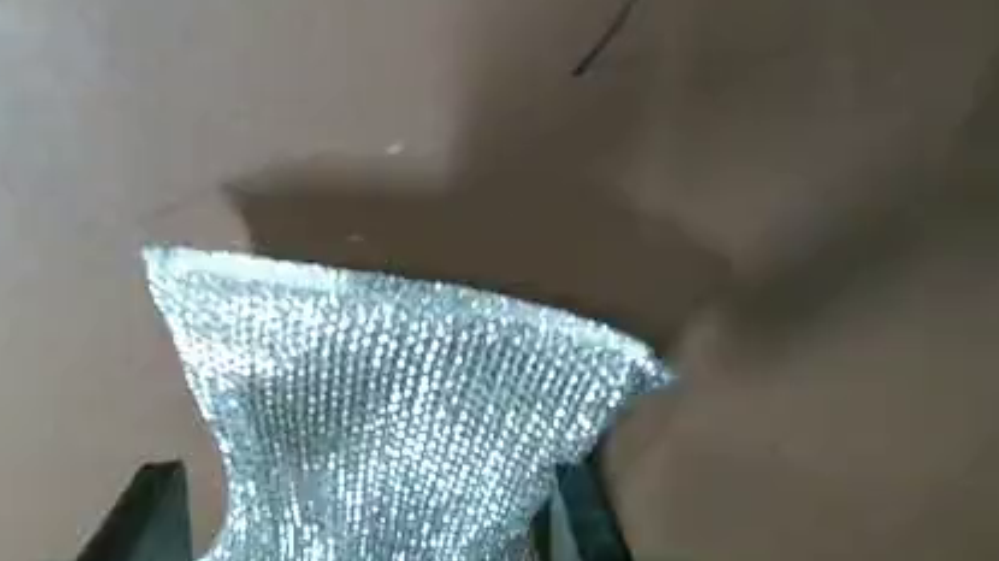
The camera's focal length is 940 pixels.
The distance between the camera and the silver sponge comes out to 0.17 m.
